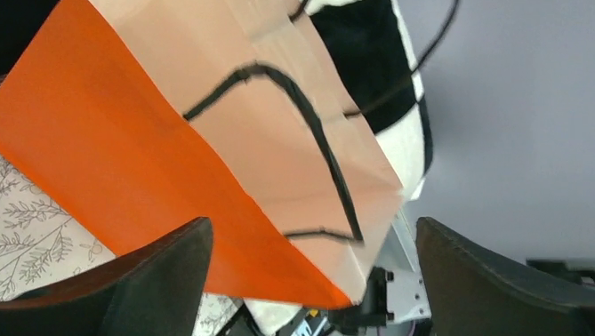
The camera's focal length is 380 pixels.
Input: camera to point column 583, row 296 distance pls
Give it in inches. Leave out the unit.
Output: 2.5
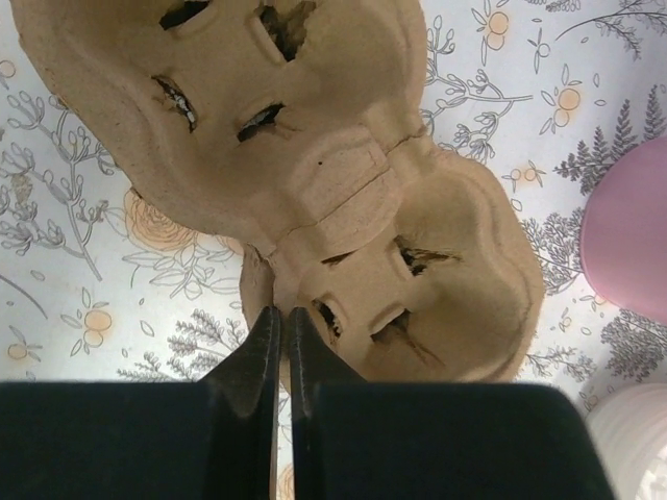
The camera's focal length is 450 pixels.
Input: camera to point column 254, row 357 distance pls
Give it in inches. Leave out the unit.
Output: 3.8
